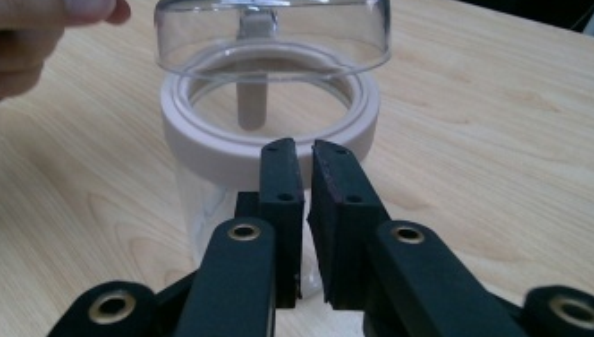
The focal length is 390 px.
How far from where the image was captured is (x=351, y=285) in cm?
7.9

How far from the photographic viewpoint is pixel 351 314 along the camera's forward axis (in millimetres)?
178

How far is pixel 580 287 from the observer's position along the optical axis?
7.73 inches

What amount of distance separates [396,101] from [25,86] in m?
0.244

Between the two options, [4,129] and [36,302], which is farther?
[4,129]

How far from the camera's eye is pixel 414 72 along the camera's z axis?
0.341 metres

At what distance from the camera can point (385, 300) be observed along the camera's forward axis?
6.9cm

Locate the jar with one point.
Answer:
(269, 133)

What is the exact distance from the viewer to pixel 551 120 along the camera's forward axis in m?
0.298

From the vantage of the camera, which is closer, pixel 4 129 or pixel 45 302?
pixel 45 302

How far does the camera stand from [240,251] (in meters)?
0.064

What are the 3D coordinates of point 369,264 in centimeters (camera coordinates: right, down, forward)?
(1.3, 1.8, 7.4)

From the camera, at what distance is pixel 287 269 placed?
0.076 m

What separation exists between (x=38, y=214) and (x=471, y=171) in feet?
0.848

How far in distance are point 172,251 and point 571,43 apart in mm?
425

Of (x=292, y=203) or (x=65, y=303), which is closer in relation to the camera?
(x=292, y=203)

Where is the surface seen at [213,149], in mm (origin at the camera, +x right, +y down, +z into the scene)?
(-25, -6, 115)

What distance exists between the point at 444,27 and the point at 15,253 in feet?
1.370
